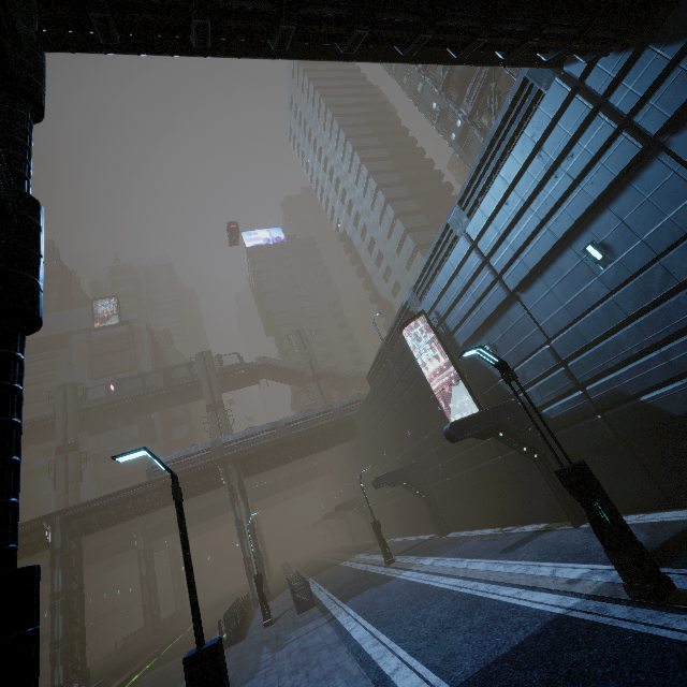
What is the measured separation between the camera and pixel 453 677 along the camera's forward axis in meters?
6.63

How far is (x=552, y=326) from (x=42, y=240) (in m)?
13.9

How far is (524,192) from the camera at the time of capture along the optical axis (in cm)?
1198

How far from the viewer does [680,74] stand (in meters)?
7.75

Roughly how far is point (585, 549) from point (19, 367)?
13.5 metres

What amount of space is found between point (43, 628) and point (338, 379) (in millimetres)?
47712

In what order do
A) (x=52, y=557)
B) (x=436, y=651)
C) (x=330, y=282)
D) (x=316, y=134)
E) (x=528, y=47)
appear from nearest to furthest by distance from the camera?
(x=528, y=47) → (x=436, y=651) → (x=52, y=557) → (x=316, y=134) → (x=330, y=282)

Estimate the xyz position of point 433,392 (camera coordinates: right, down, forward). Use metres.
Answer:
(5.48, 2.98, 20.98)

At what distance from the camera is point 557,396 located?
12.7m

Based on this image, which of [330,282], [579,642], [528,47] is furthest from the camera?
[330,282]

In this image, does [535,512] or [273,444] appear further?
[273,444]

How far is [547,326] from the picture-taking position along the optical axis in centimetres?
1262

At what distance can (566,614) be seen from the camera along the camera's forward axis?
7113 mm

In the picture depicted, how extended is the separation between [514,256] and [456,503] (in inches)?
625

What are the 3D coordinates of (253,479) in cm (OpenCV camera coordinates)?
(-1177, 1784, 4512)

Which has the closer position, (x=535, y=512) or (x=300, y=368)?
(x=535, y=512)

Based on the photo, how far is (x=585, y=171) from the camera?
10086mm

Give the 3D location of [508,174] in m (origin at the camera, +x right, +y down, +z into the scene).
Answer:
(5.95, -6.10, 12.40)

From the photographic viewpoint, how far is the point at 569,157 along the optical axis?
33.9ft

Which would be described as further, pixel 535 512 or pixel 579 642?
pixel 535 512

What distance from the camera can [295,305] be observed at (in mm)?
73438

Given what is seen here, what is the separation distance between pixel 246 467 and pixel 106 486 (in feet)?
107

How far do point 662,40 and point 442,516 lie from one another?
24.0 m
